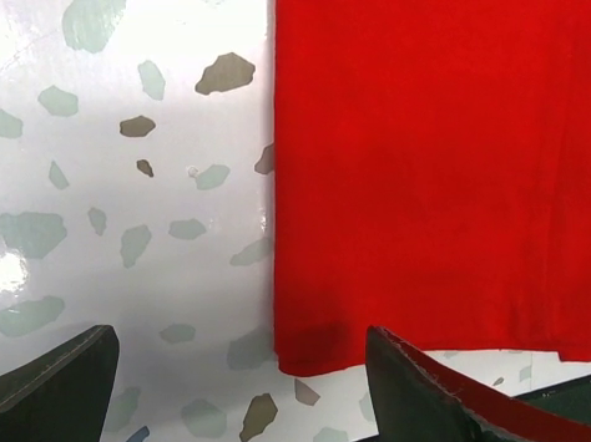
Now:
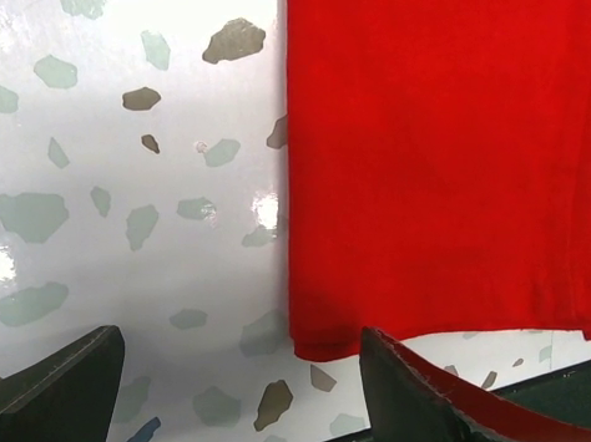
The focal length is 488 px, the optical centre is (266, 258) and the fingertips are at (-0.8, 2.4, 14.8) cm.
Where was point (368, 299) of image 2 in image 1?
[351, 317]
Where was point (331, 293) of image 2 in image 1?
[314, 310]
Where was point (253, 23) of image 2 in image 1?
[244, 57]
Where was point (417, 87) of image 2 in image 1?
[397, 116]
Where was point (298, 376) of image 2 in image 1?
[282, 390]
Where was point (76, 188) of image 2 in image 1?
[75, 208]
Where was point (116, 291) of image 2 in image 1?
[110, 306]
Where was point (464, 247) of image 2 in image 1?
[444, 268]
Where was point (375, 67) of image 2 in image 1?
[358, 98]
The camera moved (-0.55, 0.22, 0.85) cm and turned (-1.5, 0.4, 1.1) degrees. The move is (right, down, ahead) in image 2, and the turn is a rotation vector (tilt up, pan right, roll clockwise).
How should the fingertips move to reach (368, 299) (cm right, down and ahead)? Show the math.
Same point in image 1: (351, 317)
Lens distortion: small
Without the rotation = (351, 317) rotated by (1.5, -0.4, -1.1) degrees = (348, 302)
Disparity in x = 348 - 368 = -20 px
Pixels from centre = 348 - 266 = 82 px
Depth = (focal length * move right - pixels from centre * move ahead) / disparity = (488 * (-0.55) - 82 * 0.85) / (-20) = (-268.4 - 69.7) / (-20) = -338.1 / (-20) = 16.9 cm
Right of the camera = (x - centre x) * depth / focal length = (368 - 266) * 16.9 / 488 = 3.5 cm
Down from the camera = (y - centre y) * depth / focal length = (299 - 258) * 16.9 / 488 = 1.4 cm
Offset = (right, down, depth) - fingertips = (3.5, 1.4, 16.9) - (-0.8, 2.4, 14.8) = (4.3, -1.0, 2.1) cm
Would closing now pinch that exact spot? no
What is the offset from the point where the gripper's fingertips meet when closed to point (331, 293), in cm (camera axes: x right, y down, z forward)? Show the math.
Same point in image 1: (314, 310)
Lens distortion: small
Without the rotation = (314, 310) rotated by (1.5, -0.4, -1.1) degrees = (311, 296)
Disparity in x = 311 - 331 = -20 px
Pixels from centre = 311 - 266 = 45 px
Depth = (focal length * move right - pixels from centre * move ahead) / disparity = (488 * (-0.55) - 45 * 0.85) / (-20) = (-268.4 - 38.25) / (-20) = -306.65 / (-20) = 15.3 cm
Right of the camera = (x - centre x) * depth / focal length = (331 - 266) * 15.3 / 488 = 2.0 cm
Down from the camera = (y - centre y) * depth / focal length = (293 - 258) * 15.3 / 488 = 1.1 cm
Offset = (right, down, depth) - fingertips = (2.0, 1.1, 15.3) - (-0.8, 2.4, 14.8) = (2.8, -1.3, 0.5) cm
Would closing now pinch that exact spot? maybe
